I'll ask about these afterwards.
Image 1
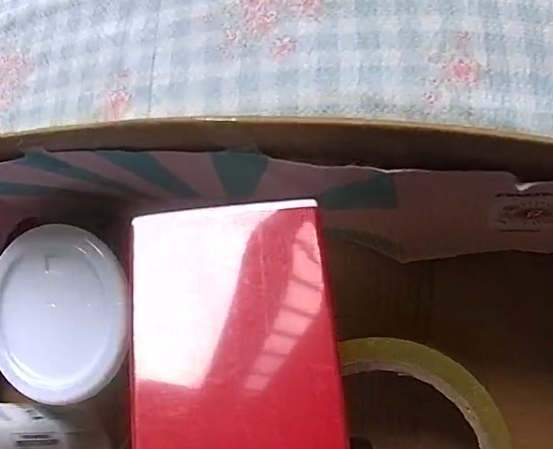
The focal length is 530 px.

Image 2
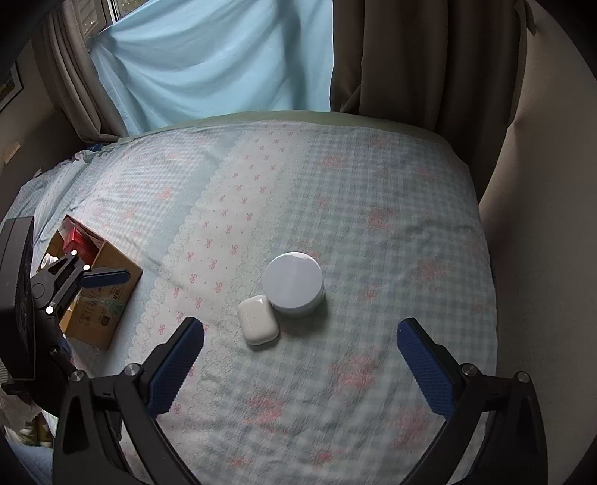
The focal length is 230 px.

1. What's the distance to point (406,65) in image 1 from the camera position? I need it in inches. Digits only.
8.3
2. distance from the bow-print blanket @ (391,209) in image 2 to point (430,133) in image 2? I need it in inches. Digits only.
12.9
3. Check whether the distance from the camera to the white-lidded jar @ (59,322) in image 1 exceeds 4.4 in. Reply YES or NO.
YES
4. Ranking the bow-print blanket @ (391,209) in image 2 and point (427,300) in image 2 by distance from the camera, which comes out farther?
bow-print blanket @ (391,209) in image 2
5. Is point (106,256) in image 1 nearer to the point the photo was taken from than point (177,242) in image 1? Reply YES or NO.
NO
